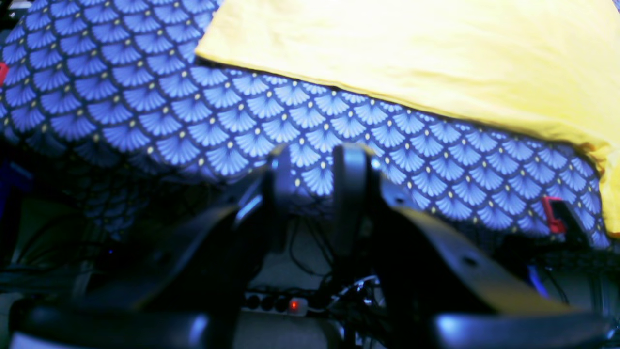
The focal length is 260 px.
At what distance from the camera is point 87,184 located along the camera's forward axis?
0.36 m

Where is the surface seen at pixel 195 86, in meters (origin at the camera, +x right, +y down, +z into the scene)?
(-0.108, -0.083, 0.239)

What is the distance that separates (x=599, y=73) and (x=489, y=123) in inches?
7.53

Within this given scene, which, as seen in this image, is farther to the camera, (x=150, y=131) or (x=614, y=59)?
(x=614, y=59)

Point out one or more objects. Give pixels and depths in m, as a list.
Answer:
- T-shirt (435, 58): 0.290 m

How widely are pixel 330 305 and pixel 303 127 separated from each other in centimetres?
73.9

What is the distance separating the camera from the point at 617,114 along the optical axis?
29.4 centimetres

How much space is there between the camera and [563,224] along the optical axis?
0.23 m

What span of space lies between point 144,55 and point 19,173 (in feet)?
0.54

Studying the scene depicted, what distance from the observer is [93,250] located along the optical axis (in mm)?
767

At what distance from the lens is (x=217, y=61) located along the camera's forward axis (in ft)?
0.82

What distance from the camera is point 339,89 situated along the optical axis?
26.4 centimetres

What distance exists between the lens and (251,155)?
0.22 m

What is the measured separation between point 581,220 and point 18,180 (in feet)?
1.76

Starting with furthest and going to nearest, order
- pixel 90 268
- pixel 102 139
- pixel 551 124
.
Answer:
pixel 90 268 > pixel 551 124 > pixel 102 139

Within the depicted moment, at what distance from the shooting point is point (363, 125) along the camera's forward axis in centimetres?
25.3

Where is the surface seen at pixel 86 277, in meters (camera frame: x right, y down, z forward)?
(-0.650, 0.284, 0.739)

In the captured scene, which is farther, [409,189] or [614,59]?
[614,59]
